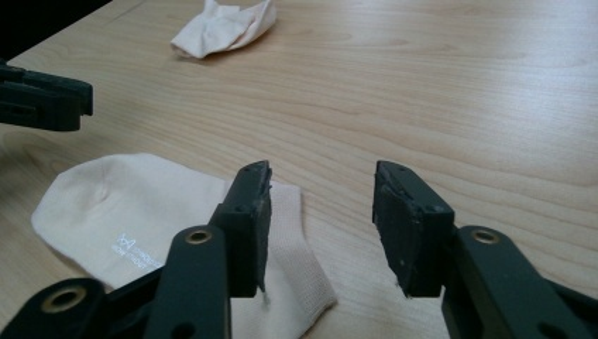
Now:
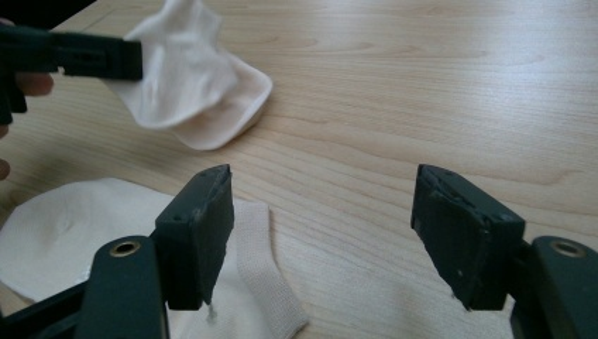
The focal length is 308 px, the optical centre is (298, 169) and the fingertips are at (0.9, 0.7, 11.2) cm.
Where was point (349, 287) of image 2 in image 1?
[377, 271]
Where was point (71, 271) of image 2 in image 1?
[107, 238]
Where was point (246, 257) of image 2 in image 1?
[278, 235]
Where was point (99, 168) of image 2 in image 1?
[134, 144]
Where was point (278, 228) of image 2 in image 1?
[309, 210]
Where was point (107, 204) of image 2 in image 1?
[142, 177]
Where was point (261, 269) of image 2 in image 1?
[293, 247]
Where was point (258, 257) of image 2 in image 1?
[290, 236]
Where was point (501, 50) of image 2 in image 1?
[541, 52]
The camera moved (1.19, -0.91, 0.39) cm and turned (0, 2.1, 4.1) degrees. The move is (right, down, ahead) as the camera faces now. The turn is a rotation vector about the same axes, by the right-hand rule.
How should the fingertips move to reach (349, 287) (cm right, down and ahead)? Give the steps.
In image 1: (377, 271)
Lens distortion: small
With the camera's turn undone = (377, 271) rotated by (0, -2.1, -4.1) degrees = (372, 265)
Parallax in x = 372 - 349 = 23 px
Pixels from centre = 372 - 298 = 74 px
Depth = (focal length * move right - pixels from centre * move ahead) / parallax = (308 * 1.19 - 74 * 0.39) / 23 = (366.52 - 28.86) / 23 = 337.66 / 23 = 14.7 cm
Right of the camera = (x - centre x) * depth / focal length = (349 - 298) * 14.7 / 308 = 2.4 cm
Down from the camera = (y - centre y) * depth / focal length = (287 - 169) * 14.7 / 308 = 5.6 cm
Offset = (right, down, depth) - fingertips = (2.4, 5.6, 14.7) - (0.9, 0.7, 11.2) = (1.5, 4.9, 3.5) cm
Between the fingers? no
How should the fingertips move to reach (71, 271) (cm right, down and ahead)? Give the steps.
In image 1: (107, 238)
Lens distortion: small
With the camera's turn undone = (107, 238) rotated by (0, -2.1, -4.1) degrees = (97, 254)
Parallax in x = 97 - 71 = 26 px
Pixels from centre = 97 - 298 = -201 px
Depth = (focal length * move right - pixels from centre * move ahead) / parallax = (308 * 1.19 - (-201) * 0.39) / 26 = (366.52 - (-78.39)) / 26 = 444.91 / 26 = 17.1 cm
Right of the camera: about -12.8 cm
Down from the camera: about 5.8 cm
Offset = (right, down, depth) - fingertips = (-12.8, 5.8, 17.1) - (0.9, 0.7, 11.2) = (-13.7, 5.1, 5.9) cm
Between the fingers? no
